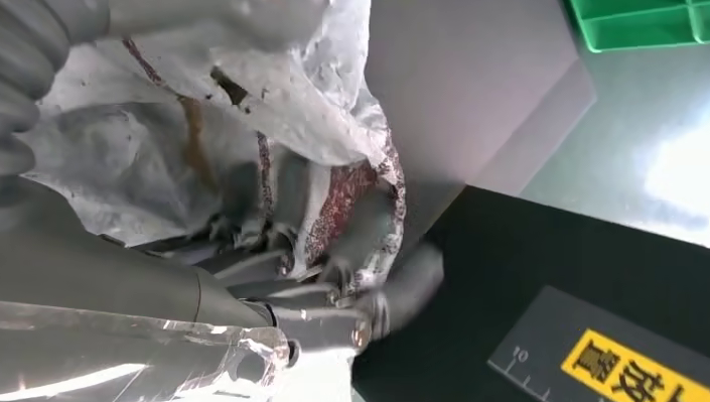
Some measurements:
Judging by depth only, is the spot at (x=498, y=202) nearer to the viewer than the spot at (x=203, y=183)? Nope
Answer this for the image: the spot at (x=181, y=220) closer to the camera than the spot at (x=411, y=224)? Yep
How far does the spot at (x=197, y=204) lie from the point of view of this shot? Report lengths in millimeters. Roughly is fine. 207 mm
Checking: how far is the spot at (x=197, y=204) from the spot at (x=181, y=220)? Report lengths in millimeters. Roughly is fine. 11 mm
